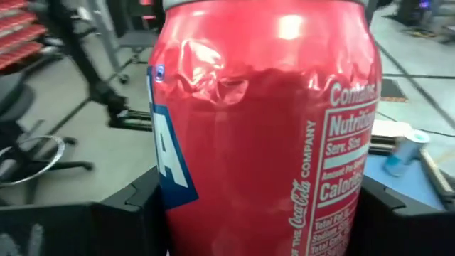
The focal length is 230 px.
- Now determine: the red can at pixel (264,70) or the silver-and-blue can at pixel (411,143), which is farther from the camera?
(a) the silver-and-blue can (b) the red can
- (a)
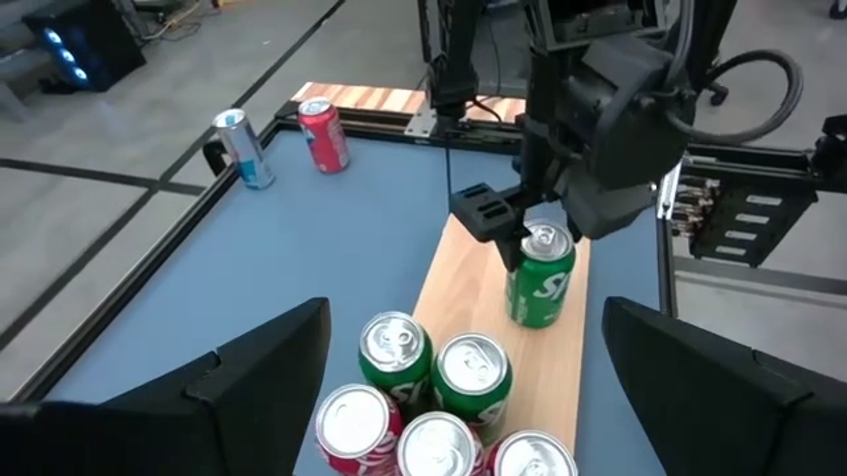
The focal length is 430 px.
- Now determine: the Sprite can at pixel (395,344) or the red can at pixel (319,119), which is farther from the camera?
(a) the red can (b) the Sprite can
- (a)
